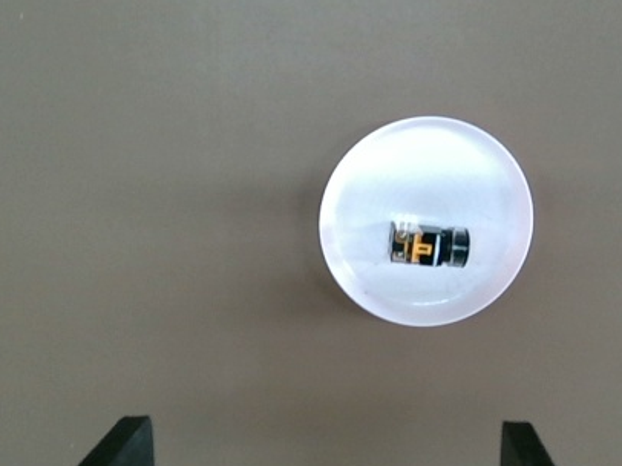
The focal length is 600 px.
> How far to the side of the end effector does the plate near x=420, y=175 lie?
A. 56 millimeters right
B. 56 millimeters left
A
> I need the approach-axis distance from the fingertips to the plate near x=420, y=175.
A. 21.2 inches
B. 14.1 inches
B
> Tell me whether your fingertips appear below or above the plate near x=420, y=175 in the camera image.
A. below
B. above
A
